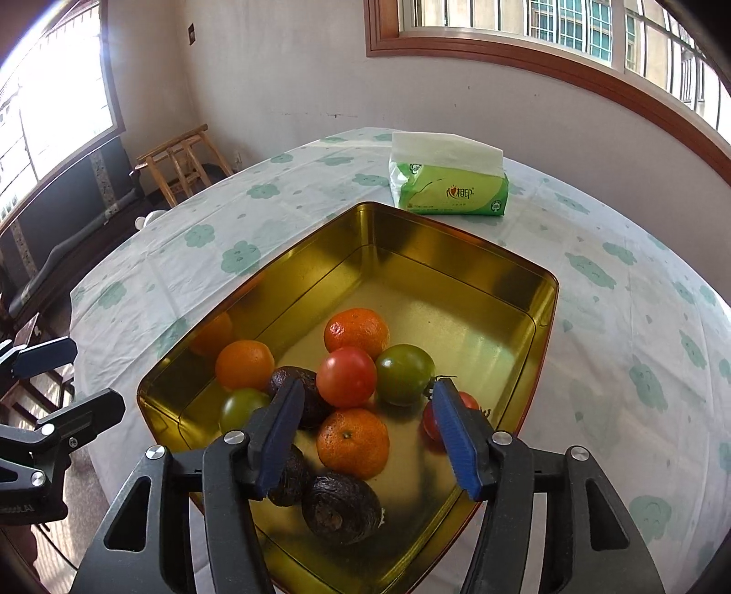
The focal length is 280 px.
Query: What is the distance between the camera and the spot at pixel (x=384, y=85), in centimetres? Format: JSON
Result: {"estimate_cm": 73}
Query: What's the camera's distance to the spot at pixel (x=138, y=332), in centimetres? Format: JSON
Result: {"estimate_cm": 21}
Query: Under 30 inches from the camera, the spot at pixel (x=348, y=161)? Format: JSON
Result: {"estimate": true}
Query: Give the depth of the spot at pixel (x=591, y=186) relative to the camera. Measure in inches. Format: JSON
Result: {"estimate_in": 19}
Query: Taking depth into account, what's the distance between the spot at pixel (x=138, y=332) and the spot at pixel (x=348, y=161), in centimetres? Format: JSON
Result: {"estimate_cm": 41}
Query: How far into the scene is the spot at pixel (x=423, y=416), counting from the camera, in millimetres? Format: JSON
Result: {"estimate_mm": 150}
